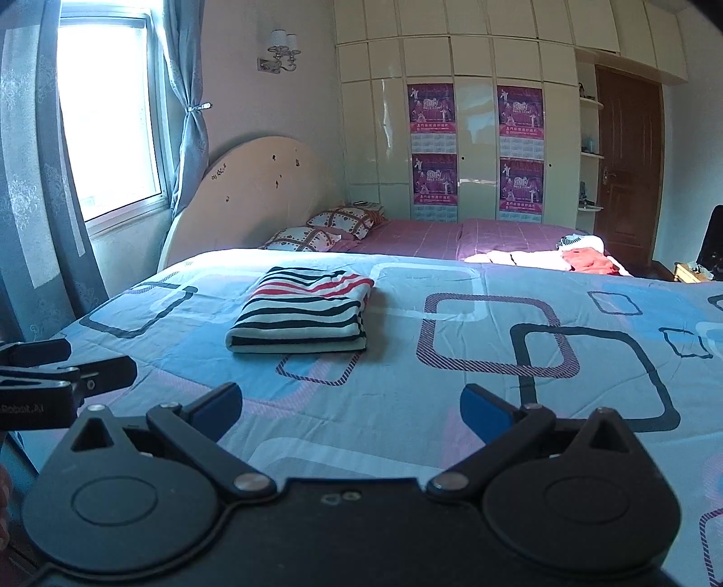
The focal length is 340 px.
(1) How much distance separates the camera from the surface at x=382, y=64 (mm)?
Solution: About 2307 mm
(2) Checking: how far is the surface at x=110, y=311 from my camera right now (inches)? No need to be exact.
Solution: About 27 in
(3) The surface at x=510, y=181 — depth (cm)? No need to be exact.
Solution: About 247 cm
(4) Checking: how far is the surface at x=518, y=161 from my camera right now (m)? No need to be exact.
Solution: About 2.38 m
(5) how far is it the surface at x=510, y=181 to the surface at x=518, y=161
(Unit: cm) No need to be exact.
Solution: About 19 cm
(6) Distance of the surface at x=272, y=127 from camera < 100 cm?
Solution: No
